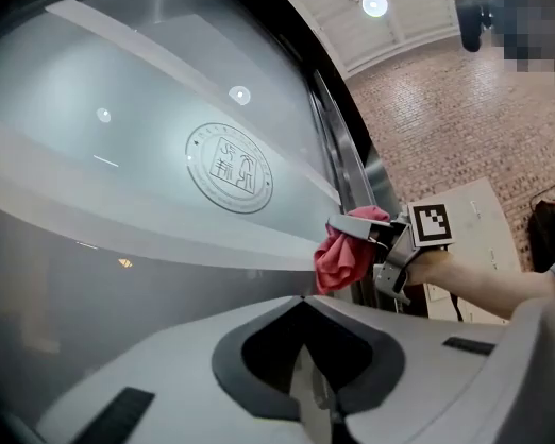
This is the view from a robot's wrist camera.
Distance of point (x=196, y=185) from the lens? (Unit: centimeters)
14.6 centimeters
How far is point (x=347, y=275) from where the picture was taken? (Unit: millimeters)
216 millimeters
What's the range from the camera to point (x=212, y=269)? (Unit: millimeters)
136 millimeters
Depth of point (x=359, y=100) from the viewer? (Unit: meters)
2.366 meters
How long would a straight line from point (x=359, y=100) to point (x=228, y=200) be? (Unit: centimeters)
356.0 centimeters
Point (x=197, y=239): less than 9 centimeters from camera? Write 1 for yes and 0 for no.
0
